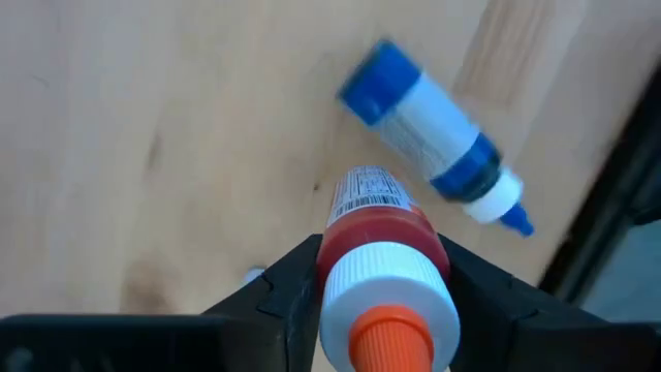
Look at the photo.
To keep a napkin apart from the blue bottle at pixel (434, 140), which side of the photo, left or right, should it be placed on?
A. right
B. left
B
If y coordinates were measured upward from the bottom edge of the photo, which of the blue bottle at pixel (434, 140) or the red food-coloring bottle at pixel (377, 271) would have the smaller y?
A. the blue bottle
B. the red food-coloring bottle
B
